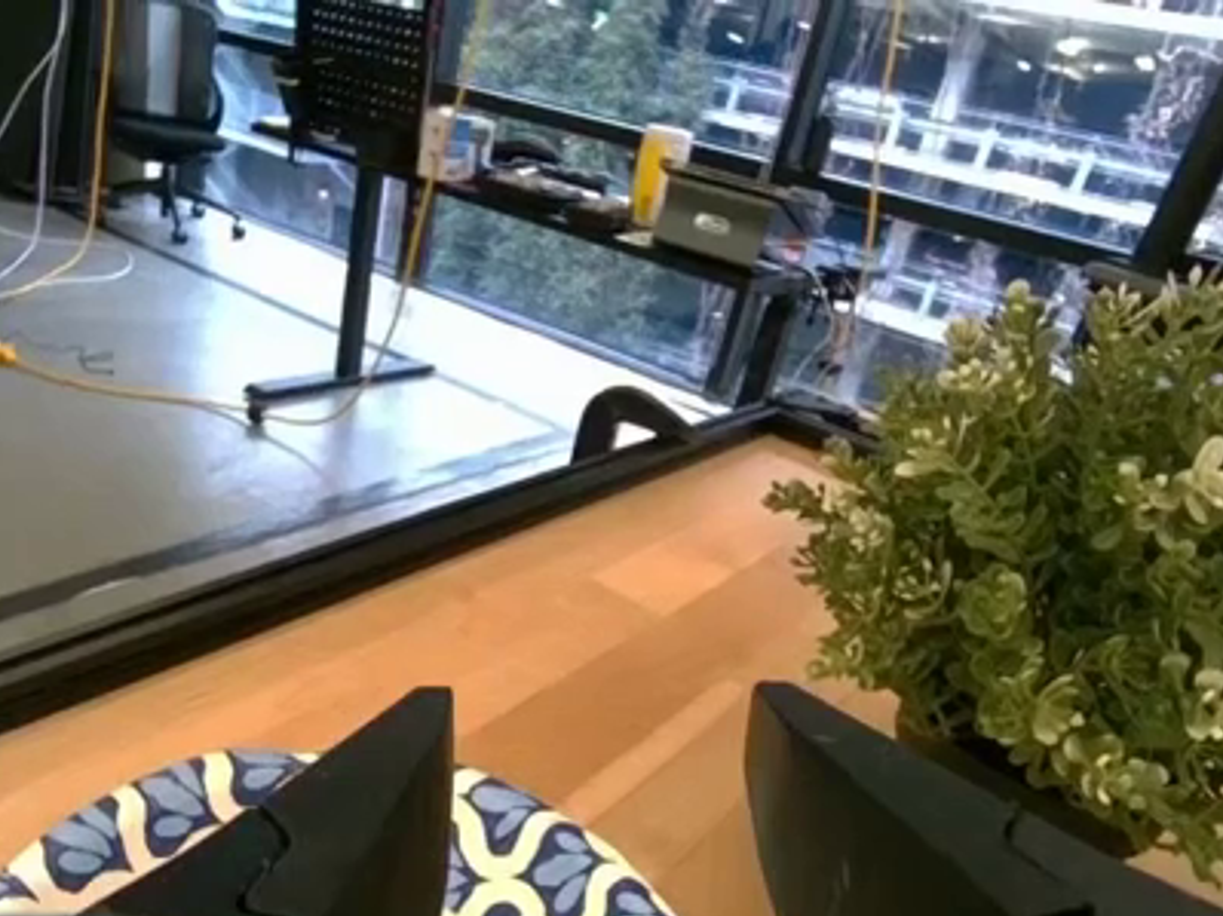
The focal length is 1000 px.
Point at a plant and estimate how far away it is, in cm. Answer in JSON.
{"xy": [1141, 565], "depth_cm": 23.6}
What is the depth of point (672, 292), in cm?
335.5
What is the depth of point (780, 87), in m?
3.00
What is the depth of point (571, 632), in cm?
44.4
